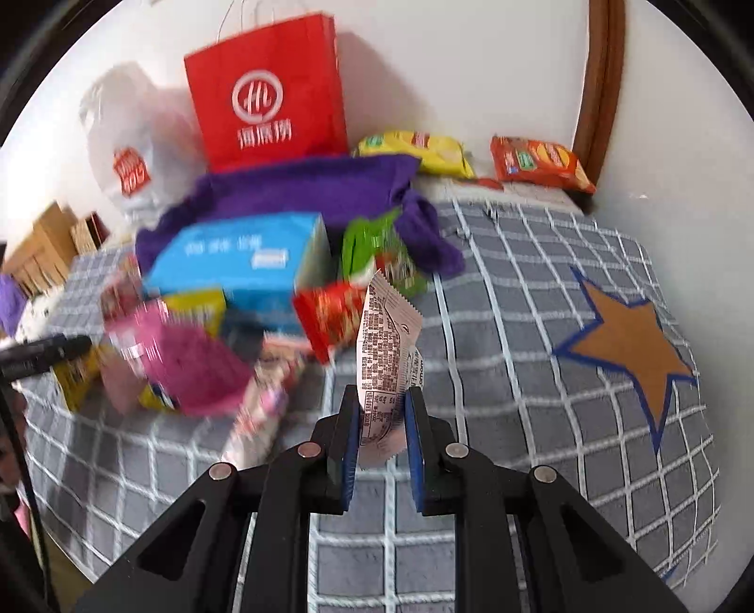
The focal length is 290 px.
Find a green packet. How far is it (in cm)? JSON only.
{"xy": [372, 245], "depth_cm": 19.5}
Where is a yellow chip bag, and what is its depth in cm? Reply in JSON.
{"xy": [441, 154], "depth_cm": 38.8}
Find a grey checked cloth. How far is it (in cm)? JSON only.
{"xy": [359, 554], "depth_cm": 12.1}
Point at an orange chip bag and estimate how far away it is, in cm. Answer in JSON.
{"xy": [537, 162], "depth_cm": 38.8}
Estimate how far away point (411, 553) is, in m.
0.120
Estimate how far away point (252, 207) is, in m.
0.352
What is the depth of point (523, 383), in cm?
17.9
